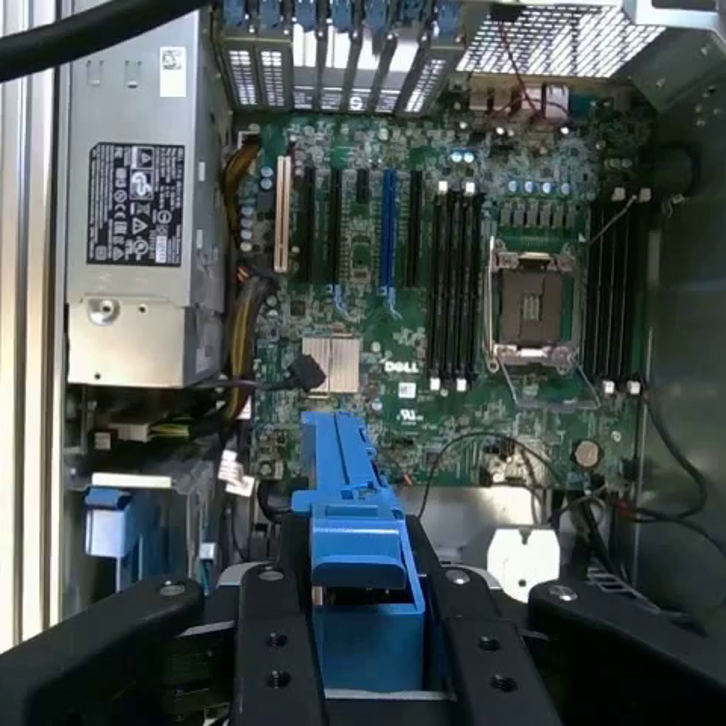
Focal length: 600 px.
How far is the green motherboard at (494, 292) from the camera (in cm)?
47.7
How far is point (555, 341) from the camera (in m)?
0.471
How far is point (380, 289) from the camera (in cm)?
46.3
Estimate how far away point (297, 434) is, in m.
0.476
